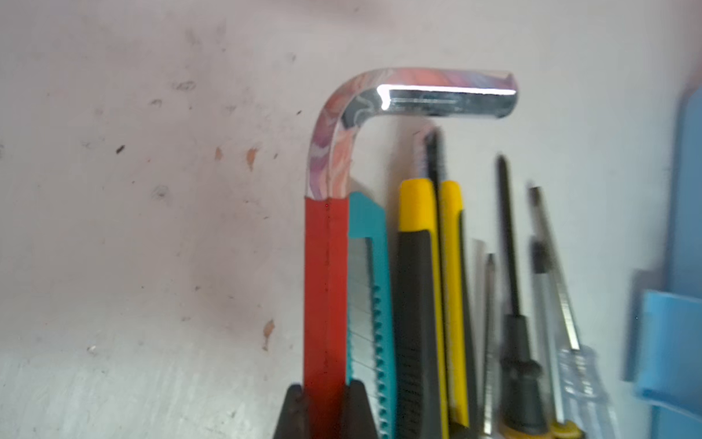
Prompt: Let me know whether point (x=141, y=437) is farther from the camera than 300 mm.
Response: Nope.

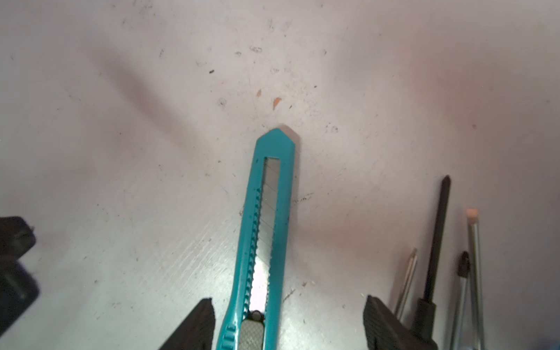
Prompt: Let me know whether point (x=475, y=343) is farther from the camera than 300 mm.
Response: Nope.

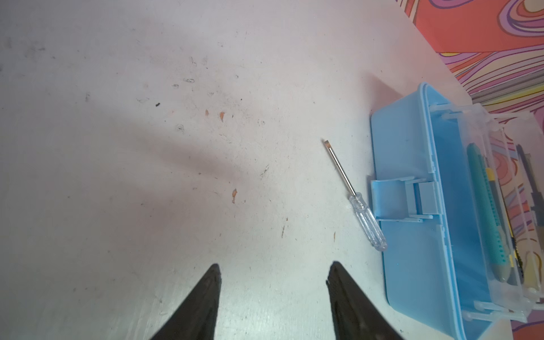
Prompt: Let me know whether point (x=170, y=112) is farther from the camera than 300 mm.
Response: Nope.

